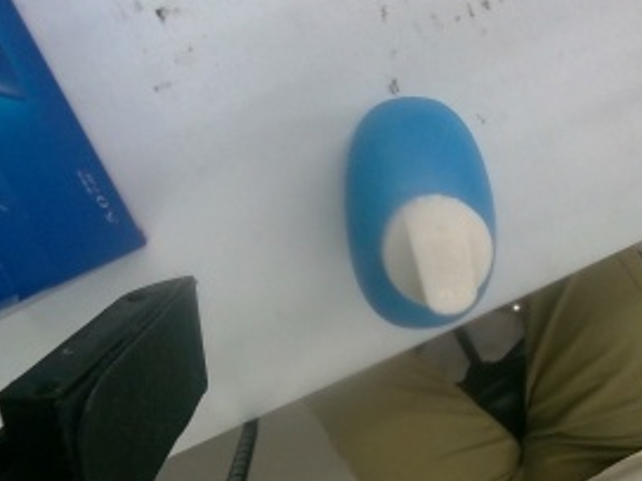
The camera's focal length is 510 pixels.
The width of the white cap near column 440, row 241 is 3.2 centimeters.
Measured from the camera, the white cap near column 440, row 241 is 14.5 centimeters away.
